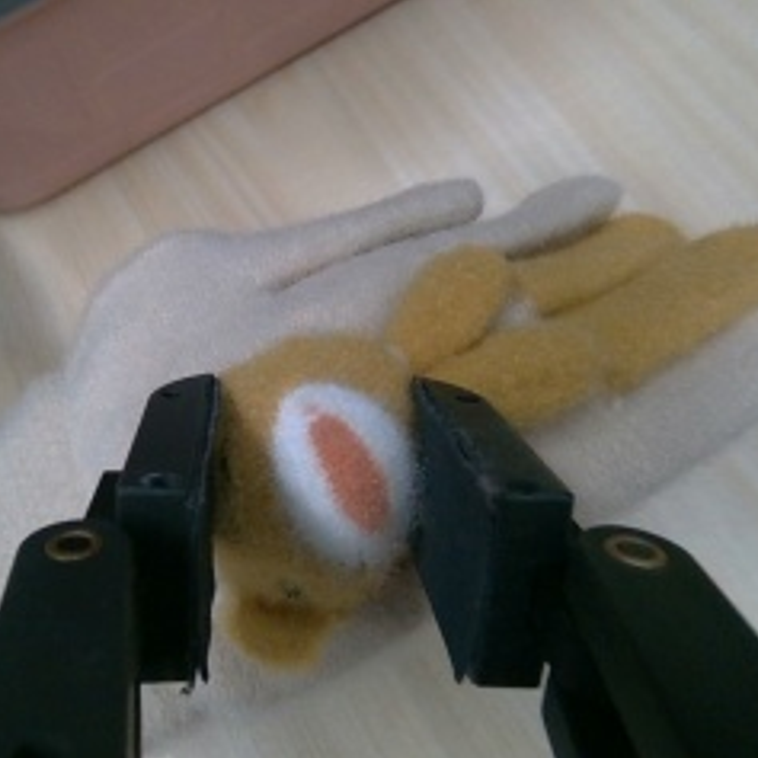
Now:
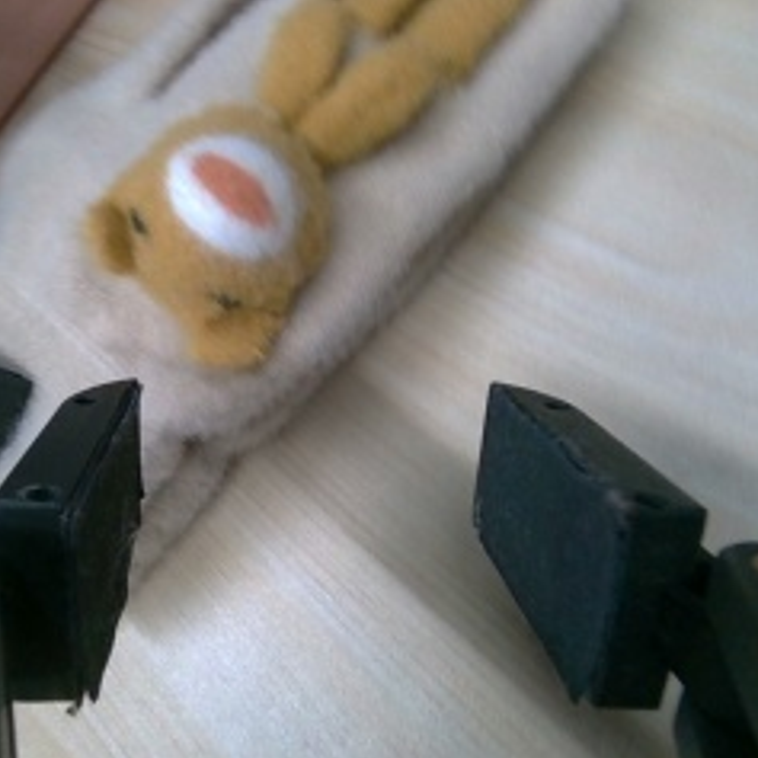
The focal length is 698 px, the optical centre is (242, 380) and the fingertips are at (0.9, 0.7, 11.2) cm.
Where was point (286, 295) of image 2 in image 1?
[364, 600]
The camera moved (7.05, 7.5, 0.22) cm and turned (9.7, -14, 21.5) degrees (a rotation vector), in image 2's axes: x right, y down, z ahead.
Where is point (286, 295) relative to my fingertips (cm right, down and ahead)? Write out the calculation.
Same point in image 1: (364, 600)
Lens distortion: small
Without the rotation = (364, 600) rotated by (-9.7, 14, -21.5) degrees = (675, 658)
Parallax in x = 675 - 286 = 389 px
Pixels from centre = 675 - 242 = 433 px
Depth = (focal length * move right - pixels from centre * move ahead) / parallax = (698 * 7.05 - 433 * 0.22) / 389 = (4920.9 - 95.26) / 389 = 4825.64 / 389 = 12.4 cm
Right of the camera = (x - centre x) * depth / focal length = (286 - 242) * 12.4 / 698 = 0.8 cm
Down from the camera = (y - centre y) * depth / focal length = (295 - 380) * 12.4 / 698 = -1.5 cm
From the fingertips = (right, down, depth) - fingertips = (0.8, -1.5, 12.4) - (0.9, 0.7, 11.2) = (-0.1, -2.2, 1.2) cm
Between the fingers? no
